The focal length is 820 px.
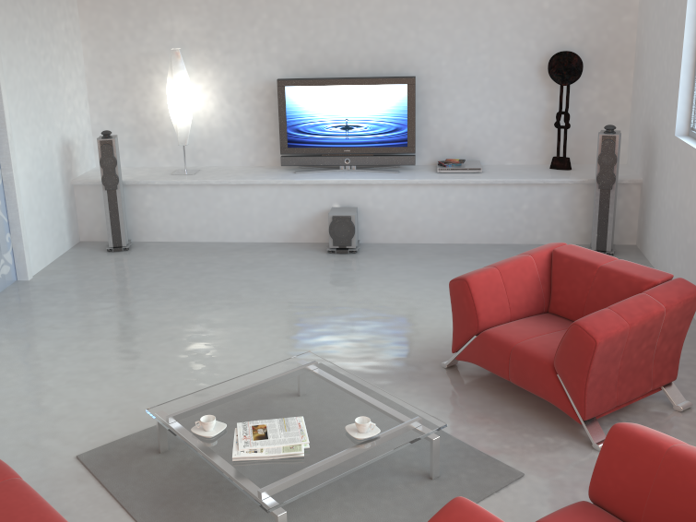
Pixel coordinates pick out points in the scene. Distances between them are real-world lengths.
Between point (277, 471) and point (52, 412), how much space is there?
1.87 m

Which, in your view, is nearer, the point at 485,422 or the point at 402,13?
the point at 485,422

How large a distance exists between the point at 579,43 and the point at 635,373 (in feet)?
13.9

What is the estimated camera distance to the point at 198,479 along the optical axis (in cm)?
424

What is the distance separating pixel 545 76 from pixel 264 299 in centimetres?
360

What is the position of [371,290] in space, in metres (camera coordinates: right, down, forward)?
(0.20, 0.24, 6.82)

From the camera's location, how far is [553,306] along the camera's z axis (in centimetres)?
530

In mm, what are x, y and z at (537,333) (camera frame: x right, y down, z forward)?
(1137, 432, 4958)

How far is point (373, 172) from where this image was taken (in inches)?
319

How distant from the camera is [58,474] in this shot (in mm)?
4319

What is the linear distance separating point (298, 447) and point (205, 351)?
1.98 meters

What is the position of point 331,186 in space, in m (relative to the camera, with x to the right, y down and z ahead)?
(-0.16, -0.72, 7.90)

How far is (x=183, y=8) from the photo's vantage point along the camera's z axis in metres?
8.07

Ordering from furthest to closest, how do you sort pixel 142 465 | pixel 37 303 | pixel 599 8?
pixel 599 8, pixel 37 303, pixel 142 465

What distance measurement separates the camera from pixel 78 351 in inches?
227

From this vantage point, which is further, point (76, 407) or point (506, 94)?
point (506, 94)

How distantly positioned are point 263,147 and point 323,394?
14.6 feet

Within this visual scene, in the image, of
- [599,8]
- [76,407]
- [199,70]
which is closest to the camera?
[76,407]

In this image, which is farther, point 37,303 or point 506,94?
point 506,94

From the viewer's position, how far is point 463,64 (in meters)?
8.00

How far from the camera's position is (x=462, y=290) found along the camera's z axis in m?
5.08

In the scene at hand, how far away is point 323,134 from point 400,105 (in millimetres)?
818

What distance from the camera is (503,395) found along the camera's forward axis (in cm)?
506
